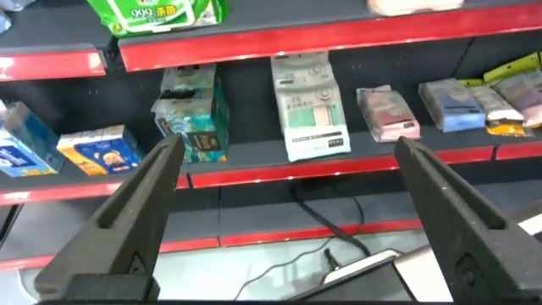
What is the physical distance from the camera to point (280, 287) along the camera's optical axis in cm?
100.3

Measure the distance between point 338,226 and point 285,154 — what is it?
41.8 cm

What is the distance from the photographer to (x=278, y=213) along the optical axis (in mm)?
1037

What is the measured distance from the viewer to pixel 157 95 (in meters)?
0.837

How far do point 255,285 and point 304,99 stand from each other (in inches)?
26.96

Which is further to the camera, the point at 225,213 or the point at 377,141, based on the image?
the point at 225,213

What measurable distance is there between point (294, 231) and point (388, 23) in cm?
74.9

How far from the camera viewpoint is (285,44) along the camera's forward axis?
1.475 feet

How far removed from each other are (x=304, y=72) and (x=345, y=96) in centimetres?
17.9

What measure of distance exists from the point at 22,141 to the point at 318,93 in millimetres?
739

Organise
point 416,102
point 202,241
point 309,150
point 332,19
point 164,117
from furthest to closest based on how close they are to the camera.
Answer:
point 202,241 → point 416,102 → point 309,150 → point 164,117 → point 332,19

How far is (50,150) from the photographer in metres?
0.733

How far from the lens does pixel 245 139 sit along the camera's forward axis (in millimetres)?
804

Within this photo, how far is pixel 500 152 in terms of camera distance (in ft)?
2.558

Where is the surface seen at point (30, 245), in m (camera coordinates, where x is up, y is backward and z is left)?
(-0.318, -1.001, 0.875)

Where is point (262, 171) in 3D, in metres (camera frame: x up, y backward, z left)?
(-0.039, -0.741, 0.026)

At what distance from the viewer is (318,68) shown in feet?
2.571

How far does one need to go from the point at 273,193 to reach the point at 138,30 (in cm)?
76.0

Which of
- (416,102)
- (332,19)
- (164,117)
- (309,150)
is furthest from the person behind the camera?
(416,102)

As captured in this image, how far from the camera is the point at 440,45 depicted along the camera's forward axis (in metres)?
0.821

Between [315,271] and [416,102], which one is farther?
[315,271]

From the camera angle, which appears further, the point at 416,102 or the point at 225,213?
the point at 225,213

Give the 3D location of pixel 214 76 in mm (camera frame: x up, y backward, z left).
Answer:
(199, -689, 141)
